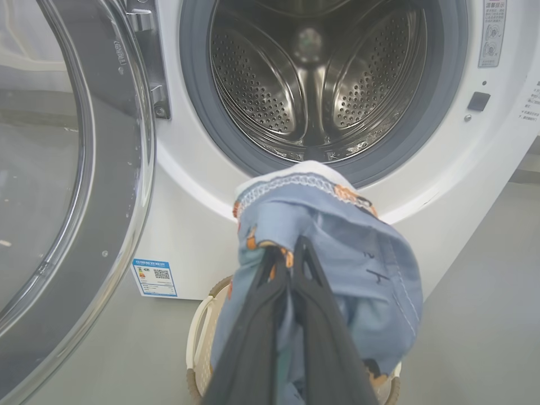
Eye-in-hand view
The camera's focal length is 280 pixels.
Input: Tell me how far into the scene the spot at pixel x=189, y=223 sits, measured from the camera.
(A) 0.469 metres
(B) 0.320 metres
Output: (A)
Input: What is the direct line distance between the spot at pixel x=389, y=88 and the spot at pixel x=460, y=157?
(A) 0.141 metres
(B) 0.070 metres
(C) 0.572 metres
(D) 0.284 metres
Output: (A)
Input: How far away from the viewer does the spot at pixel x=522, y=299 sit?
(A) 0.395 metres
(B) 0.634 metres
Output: (B)
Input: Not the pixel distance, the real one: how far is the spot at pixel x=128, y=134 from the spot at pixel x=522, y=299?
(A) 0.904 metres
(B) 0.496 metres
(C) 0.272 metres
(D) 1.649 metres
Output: (A)
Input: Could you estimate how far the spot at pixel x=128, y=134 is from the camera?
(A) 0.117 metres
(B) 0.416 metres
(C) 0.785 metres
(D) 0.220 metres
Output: (D)
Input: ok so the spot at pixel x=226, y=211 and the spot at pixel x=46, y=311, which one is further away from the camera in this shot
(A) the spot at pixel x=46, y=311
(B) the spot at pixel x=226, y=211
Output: (B)
